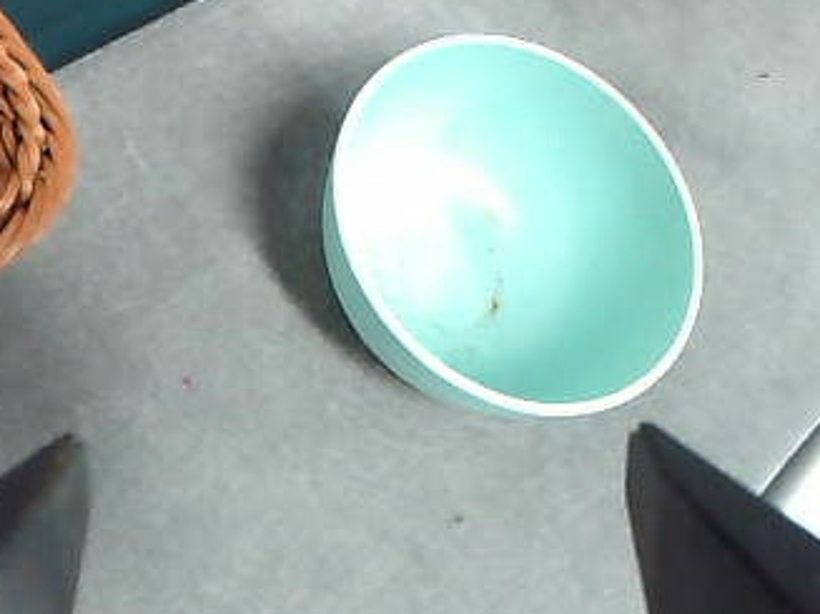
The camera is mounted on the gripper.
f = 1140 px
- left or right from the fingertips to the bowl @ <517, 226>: right
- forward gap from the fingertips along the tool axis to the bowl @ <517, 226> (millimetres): 266
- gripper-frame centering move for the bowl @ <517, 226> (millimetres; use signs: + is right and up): [54, -82]
